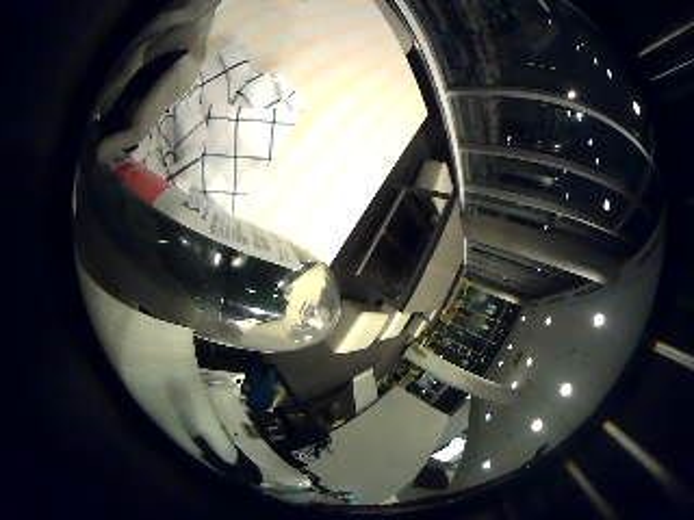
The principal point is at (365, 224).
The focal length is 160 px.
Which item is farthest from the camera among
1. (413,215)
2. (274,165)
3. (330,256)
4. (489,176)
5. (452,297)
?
(452,297)

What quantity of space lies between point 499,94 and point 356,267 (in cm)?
240.1

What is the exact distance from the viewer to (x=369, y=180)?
1.481 ft

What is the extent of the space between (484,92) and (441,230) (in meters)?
1.71

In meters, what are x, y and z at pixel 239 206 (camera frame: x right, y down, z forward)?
(-0.225, -0.011, 0.234)

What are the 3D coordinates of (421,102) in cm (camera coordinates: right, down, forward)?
(20.4, -44.1, 56.1)

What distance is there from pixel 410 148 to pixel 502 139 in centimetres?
193.0

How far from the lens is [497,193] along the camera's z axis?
2598 mm

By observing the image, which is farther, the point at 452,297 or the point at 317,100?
the point at 452,297

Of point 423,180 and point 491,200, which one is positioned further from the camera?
point 491,200

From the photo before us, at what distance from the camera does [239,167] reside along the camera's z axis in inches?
8.10

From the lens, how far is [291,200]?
1.003 ft

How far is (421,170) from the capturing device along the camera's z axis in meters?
1.78

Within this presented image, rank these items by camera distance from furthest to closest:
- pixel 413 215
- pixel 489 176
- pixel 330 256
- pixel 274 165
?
pixel 489 176 > pixel 413 215 > pixel 330 256 > pixel 274 165

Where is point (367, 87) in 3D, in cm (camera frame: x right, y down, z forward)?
(-0.8, -33.1, 36.6)

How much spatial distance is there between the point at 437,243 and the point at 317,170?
991 mm

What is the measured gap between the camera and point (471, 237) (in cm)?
326.4

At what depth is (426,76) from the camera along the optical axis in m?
1.42

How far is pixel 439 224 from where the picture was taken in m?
1.14

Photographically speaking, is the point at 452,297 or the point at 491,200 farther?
the point at 452,297

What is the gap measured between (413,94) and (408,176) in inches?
50.05

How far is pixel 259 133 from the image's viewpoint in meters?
0.20

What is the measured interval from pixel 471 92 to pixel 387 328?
3188 mm
